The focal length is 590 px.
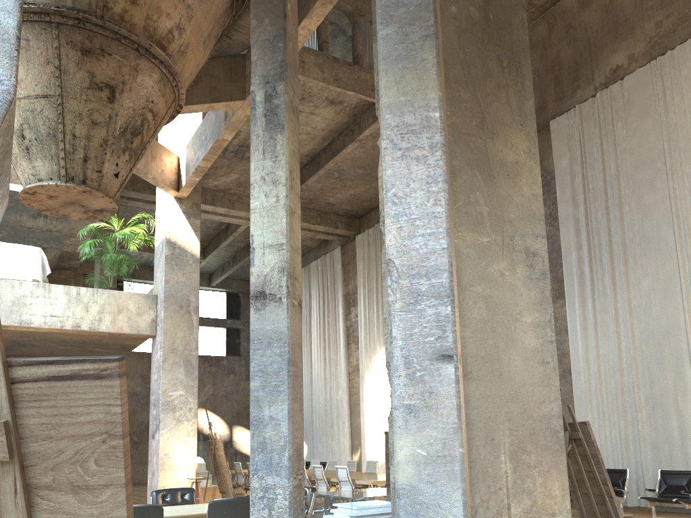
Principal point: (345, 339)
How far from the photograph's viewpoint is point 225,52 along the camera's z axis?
7.51 m

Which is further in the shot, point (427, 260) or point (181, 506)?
point (181, 506)

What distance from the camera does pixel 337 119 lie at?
1474 cm

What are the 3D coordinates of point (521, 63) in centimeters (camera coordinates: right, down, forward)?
(139, -217, 467)

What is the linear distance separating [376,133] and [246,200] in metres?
5.47

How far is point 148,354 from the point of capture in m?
26.0

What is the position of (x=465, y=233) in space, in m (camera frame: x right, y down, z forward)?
(0.82, -0.72, 4.05)

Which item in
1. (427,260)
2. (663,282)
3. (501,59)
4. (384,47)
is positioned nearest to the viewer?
(427,260)

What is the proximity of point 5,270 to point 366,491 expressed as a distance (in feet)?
58.2

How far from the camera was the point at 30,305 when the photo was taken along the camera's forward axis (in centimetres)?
916

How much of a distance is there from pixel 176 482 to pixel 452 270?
306 inches

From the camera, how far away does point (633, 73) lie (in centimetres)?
1202

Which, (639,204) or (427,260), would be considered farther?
(639,204)

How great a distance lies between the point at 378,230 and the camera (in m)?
19.9

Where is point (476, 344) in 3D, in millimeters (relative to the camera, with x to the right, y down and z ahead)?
(865, 34, 3929)

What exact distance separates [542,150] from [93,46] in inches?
459

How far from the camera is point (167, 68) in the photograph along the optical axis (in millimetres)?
5465

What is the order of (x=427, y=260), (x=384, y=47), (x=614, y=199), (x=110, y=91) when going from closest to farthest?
(x=427, y=260)
(x=384, y=47)
(x=110, y=91)
(x=614, y=199)

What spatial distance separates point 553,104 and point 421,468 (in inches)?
534

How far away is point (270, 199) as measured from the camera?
467 cm

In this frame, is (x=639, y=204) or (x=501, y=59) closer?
(x=501, y=59)

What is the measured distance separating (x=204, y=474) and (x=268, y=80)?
38338 mm

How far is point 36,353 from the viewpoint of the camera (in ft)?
48.7
